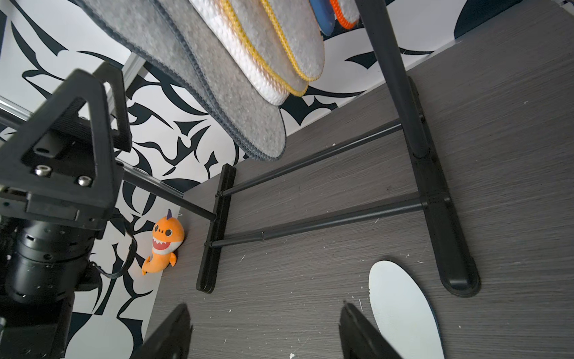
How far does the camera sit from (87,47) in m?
0.506

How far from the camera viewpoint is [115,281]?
28.40 inches

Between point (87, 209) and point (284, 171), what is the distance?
450 millimetres

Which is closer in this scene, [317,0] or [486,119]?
[317,0]

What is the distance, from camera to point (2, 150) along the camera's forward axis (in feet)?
0.387

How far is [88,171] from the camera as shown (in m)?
0.149

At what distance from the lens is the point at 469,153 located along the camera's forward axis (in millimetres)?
376

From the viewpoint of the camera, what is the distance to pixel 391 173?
43.8 centimetres

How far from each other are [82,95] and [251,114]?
0.112 m

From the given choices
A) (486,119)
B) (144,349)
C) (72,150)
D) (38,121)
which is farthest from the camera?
(486,119)

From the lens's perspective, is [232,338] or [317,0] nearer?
[317,0]

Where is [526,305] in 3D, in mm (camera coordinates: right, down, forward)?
(267, 132, 272)

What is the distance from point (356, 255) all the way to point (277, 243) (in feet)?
0.617

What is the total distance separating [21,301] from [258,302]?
1.253 ft

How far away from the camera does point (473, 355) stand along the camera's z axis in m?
0.276

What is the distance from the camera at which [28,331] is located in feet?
0.586

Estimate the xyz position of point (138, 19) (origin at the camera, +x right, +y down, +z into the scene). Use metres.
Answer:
(-0.088, -0.087, 0.128)

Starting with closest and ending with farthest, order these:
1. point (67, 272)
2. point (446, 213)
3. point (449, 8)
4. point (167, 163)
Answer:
point (67, 272) < point (446, 213) < point (449, 8) < point (167, 163)

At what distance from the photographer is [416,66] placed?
0.517m

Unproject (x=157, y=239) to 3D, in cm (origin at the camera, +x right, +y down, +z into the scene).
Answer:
(-44.7, 19.5, 73.9)

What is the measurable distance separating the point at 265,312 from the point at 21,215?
16.77 inches

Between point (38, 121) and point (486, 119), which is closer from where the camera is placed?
point (38, 121)

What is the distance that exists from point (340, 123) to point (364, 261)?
0.321m
